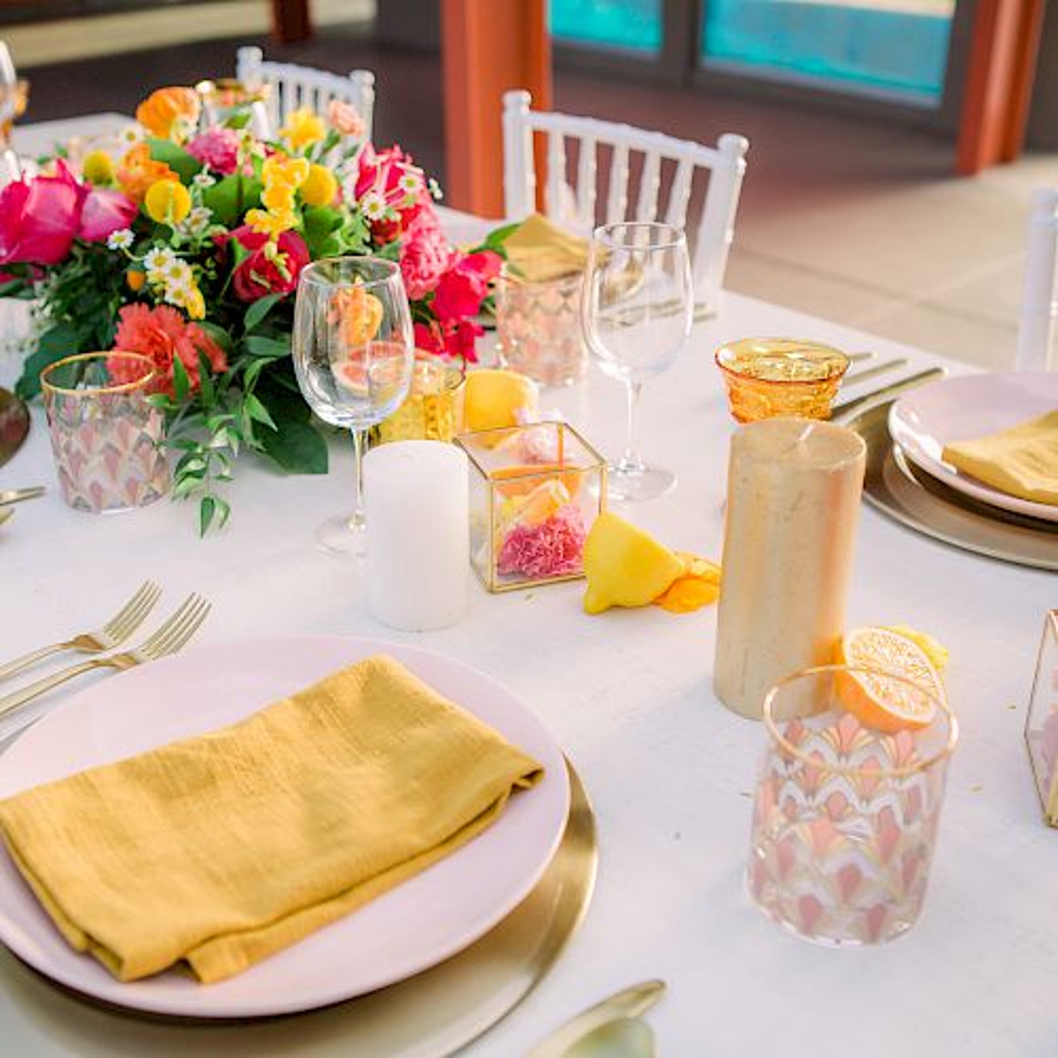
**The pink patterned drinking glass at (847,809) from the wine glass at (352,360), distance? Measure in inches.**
17.8 in

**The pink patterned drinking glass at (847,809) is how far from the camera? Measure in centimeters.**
105.2 cm

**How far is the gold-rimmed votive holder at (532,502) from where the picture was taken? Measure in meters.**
1.353 m

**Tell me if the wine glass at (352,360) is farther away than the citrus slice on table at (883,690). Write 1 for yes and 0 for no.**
1

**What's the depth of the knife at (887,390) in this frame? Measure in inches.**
64.5 in

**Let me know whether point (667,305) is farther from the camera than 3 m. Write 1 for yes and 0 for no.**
0

